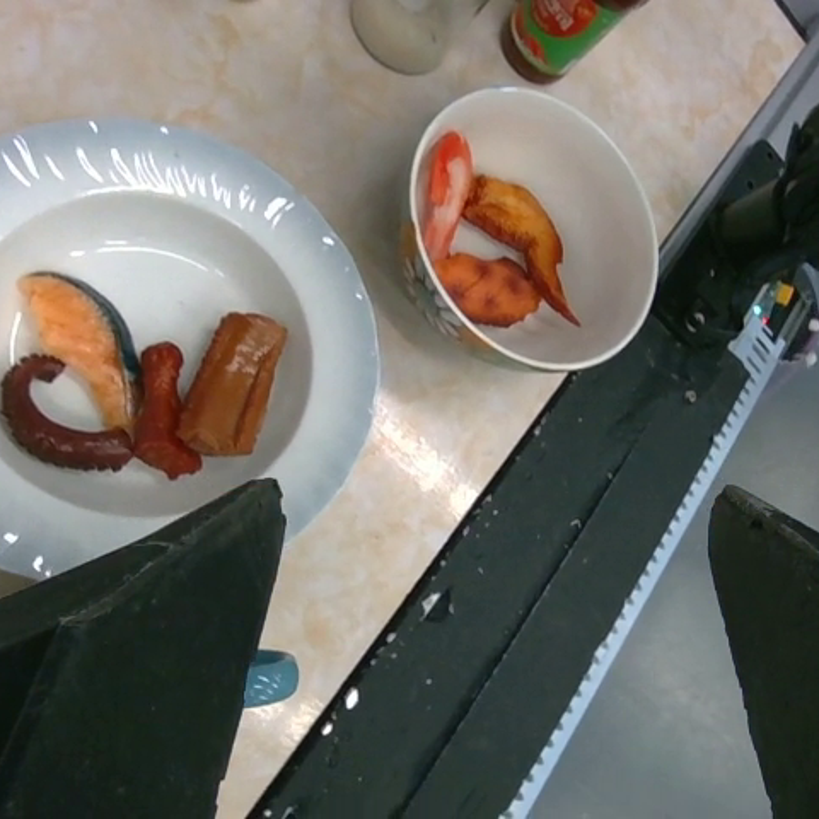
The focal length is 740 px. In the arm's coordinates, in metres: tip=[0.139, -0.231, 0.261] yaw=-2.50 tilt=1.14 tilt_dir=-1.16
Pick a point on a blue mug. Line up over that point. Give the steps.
Blue mug: at (272, 678)
Going straight down, the gripper lands at: (259, 545)
Offset right in the image ≈ -0.006 m
Offset up in the image ≈ -0.053 m
Image right, in the arm's axes = (cos(yaw), sin(yaw)) = (cos(-2.50), sin(-2.50)) = (-0.801, -0.598)
Image up, in the arm's axes = (-sin(yaw), cos(yaw)) = (0.598, -0.801)
Move = offset right * image right + offset up * image up = -0.006 * (-0.801, -0.598) + (-0.053) * (0.598, -0.801) = (-0.027, 0.046) m
Goal = tip + move = (0.139, -0.231) + (-0.027, 0.046) = (0.112, -0.185) m
Distance to move = sqrt((-0.027)^2 + 0.046^2) = 0.053 m
Lined up before moving (within 0.02 m)? 0.053 >= 0.02, so no
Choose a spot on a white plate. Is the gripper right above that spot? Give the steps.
White plate: at (127, 203)
Going straight down, the gripper lands at: (259, 545)
Offset right in the image ≈ -0.076 m
Offset up in the image ≈ 0.149 m
Image right, in the arm's axes = (cos(yaw), sin(yaw)) = (cos(-2.50), sin(-2.50)) = (-0.801, -0.598)
Image up, in the arm's axes = (-sin(yaw), cos(yaw)) = (0.598, -0.801)
Move = offset right * image right + offset up * image up = -0.076 * (-0.801, -0.598) + 0.149 * (0.598, -0.801) = (0.150, -0.074) m
Goal = tip + move = (0.139, -0.231) + (0.150, -0.074) = (0.289, -0.305) m
Distance to move = sqrt(0.150^2 + (-0.074)^2) = 0.167 m
Lined up (within 0.02 m)? 0.167 >= 0.02, so no
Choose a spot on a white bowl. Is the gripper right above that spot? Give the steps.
White bowl: at (543, 149)
Going straight down, the gripper lands at: (259, 545)
Offset right in the image ≈ 0.137 m
Offset up in the image ≈ 0.231 m
Image right, in the arm's axes = (cos(yaw), sin(yaw)) = (cos(-2.50), sin(-2.50)) = (-0.801, -0.598)
Image up, in the arm's axes = (-sin(yaw), cos(yaw)) = (0.598, -0.801)
Move = offset right * image right + offset up * image up = 0.137 * (-0.801, -0.598) + 0.231 * (0.598, -0.801) = (0.028, -0.267) m
Goal = tip + move = (0.139, -0.231) + (0.028, -0.267) = (0.167, -0.498) m
Distance to move = sqrt(0.028^2 + (-0.267)^2) = 0.268 m
Lined up (within 0.02 m)? 0.268 >= 0.02, so no
